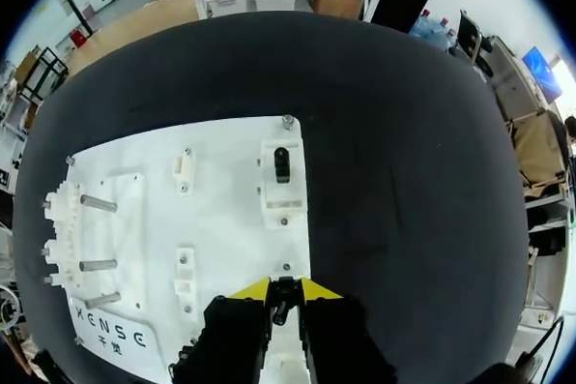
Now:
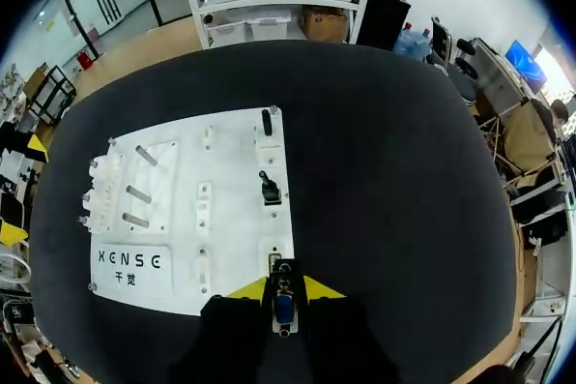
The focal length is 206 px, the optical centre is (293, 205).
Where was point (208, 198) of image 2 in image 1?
[191, 275]
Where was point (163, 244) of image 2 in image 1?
[144, 321]
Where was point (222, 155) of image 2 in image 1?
[207, 203]
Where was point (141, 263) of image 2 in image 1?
[123, 336]
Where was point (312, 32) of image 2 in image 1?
[323, 8]
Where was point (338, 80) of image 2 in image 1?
[379, 78]
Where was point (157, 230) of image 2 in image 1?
[132, 307]
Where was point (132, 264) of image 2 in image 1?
[114, 334]
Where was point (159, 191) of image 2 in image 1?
[126, 250]
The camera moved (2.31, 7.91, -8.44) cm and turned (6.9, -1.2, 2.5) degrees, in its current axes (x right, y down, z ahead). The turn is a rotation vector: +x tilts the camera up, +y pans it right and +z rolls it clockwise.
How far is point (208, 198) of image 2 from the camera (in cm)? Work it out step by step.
Match in image 1: (191, 275)
Lens distortion: too large to triangulate
Estimated depth ≈ 21.1 cm
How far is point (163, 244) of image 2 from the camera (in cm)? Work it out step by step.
Match in image 1: (144, 321)
Lens distortion: too large to triangulate
Estimated depth ≈ 19.5 cm
